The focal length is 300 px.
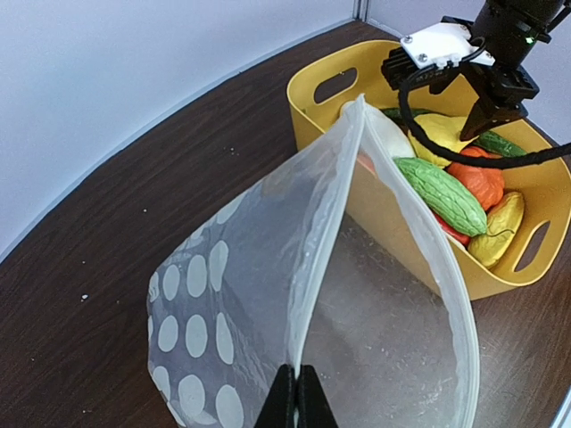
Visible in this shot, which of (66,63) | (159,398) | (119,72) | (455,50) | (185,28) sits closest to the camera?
(455,50)

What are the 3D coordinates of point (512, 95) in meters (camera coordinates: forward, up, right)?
(0.193, 0.109, 0.187)

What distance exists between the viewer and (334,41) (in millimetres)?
530

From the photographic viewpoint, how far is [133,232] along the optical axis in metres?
0.34

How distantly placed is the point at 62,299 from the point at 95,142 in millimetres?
244

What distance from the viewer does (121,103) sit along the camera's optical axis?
388 millimetres

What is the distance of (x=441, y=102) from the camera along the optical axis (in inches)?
13.59

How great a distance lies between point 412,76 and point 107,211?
0.40 m

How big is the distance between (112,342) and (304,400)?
12.21 inches

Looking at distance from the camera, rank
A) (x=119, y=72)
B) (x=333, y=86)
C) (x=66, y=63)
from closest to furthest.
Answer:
(x=66, y=63)
(x=119, y=72)
(x=333, y=86)

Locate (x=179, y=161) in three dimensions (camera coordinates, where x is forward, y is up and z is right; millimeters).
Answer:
(394, 86, -158)

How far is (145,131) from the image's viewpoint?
42.7 cm

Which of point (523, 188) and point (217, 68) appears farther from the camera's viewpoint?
point (217, 68)

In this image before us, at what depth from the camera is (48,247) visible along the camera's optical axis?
337 mm

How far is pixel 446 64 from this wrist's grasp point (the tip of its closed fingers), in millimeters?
240

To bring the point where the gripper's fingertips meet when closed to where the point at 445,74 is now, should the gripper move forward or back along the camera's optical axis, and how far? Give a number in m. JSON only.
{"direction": "forward", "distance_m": 0.111}

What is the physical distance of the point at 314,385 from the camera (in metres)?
0.08

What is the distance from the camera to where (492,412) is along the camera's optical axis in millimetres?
234

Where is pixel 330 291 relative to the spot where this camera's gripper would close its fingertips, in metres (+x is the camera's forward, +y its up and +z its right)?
(0.214, -0.018, 0.038)

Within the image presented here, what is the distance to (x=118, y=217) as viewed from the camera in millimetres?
356

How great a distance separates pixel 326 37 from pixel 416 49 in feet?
1.38

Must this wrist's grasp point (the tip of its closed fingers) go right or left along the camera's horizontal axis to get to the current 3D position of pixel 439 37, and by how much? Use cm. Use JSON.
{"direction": "right", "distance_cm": 11.9}

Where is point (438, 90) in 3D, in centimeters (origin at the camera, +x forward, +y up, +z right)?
(29.3, 15.2, 16.6)

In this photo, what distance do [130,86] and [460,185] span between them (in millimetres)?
468

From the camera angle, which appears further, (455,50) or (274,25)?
(274,25)

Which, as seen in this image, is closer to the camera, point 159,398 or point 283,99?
point 159,398

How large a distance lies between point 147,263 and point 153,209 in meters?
0.07
